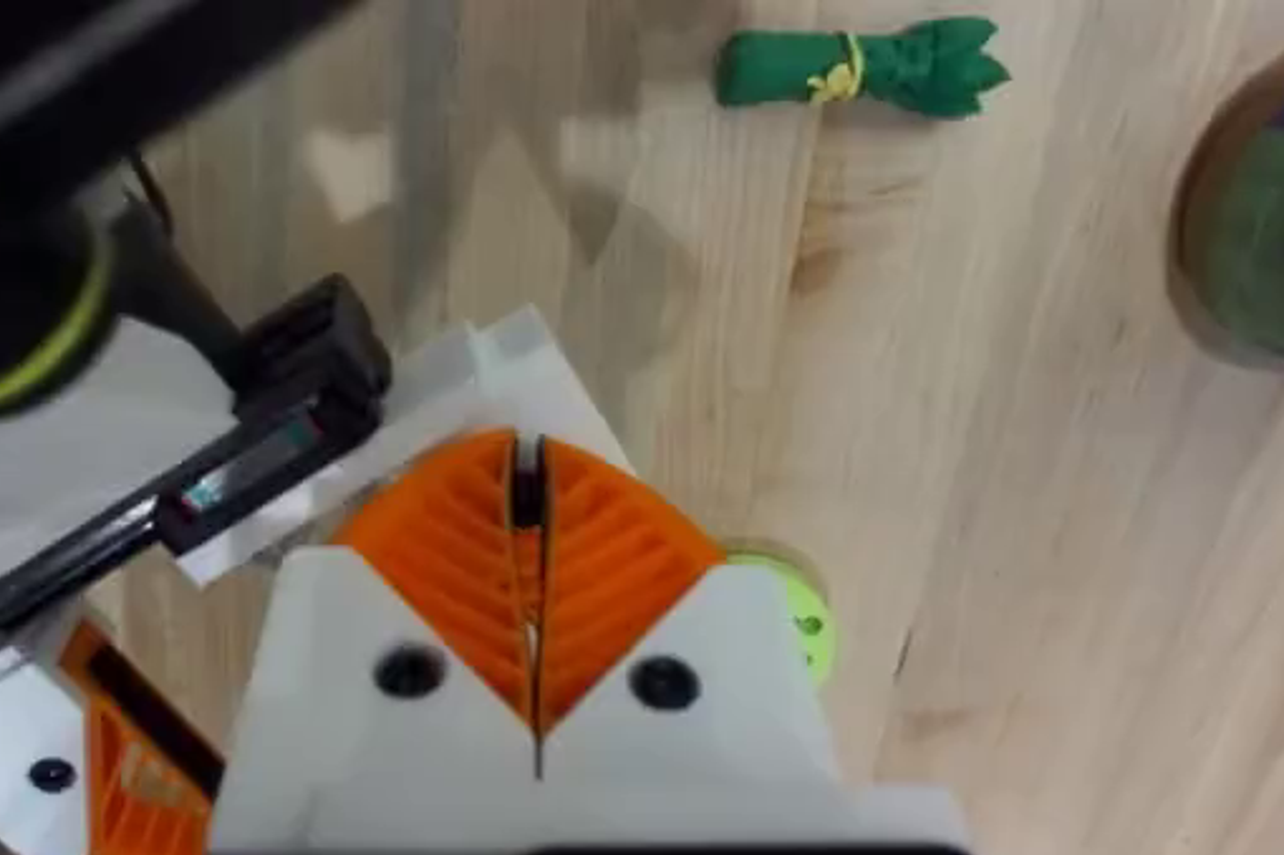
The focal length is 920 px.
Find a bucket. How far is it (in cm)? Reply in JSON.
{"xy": [1249, 228], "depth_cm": 33.2}
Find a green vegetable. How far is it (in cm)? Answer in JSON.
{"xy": [863, 66], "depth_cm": 32.7}
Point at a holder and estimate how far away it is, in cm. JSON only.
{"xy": [266, 432], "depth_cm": 17.0}
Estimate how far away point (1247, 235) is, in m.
0.33
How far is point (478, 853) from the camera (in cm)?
10.9
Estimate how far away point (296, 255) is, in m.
0.36
